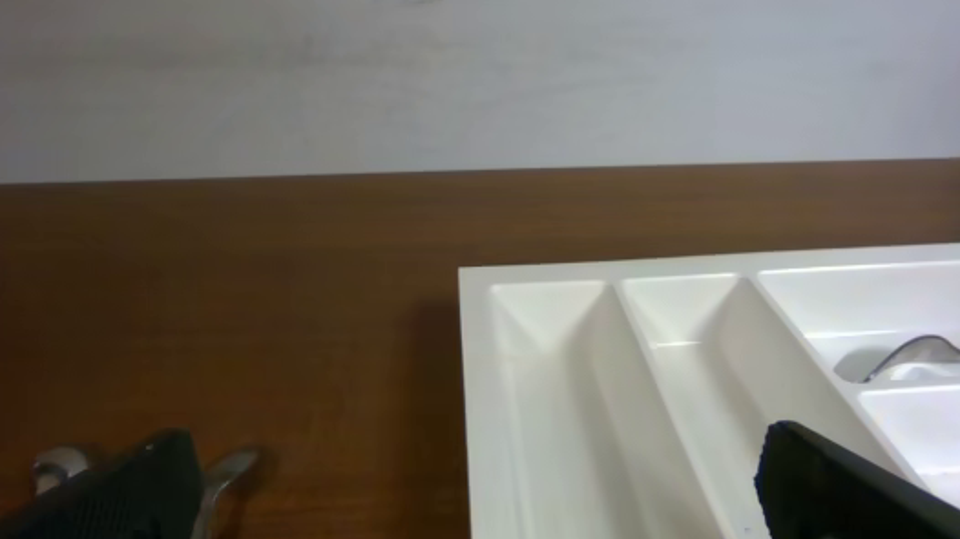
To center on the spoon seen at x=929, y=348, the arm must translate right.
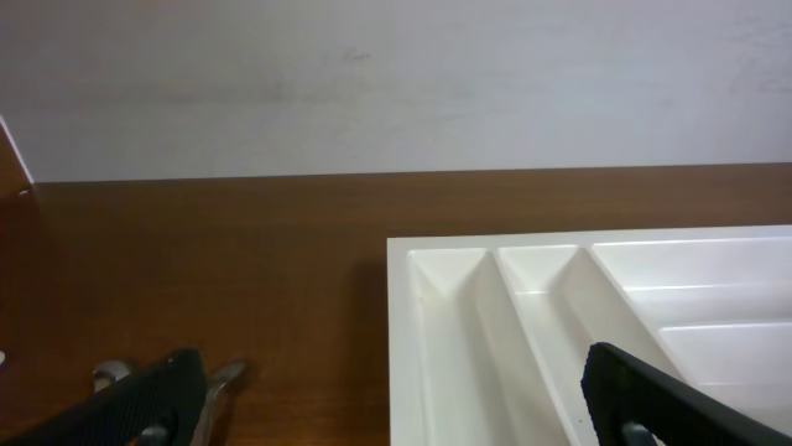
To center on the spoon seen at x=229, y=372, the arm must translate left.
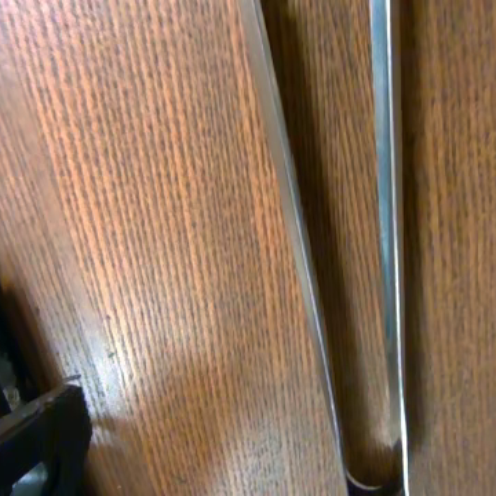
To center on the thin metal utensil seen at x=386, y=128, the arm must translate right.
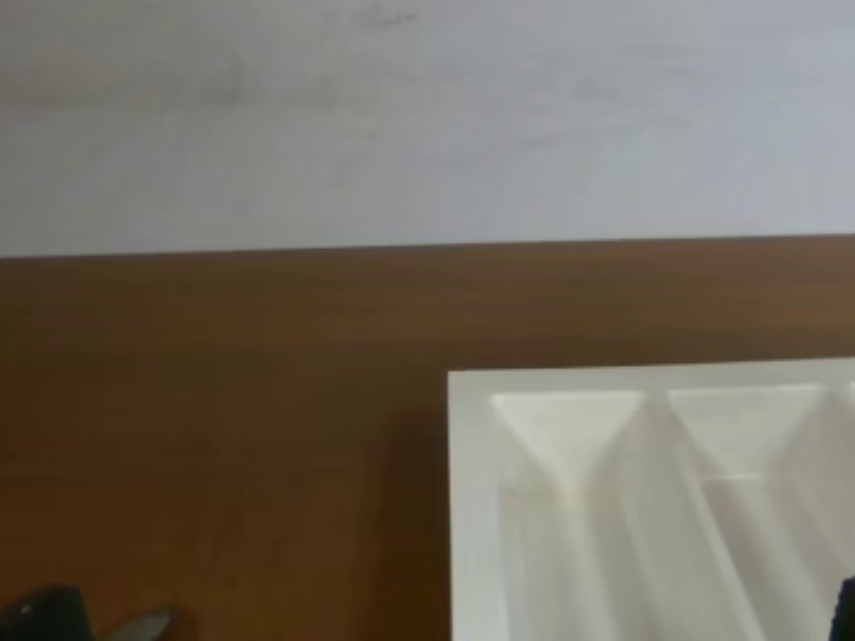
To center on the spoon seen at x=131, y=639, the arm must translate left.
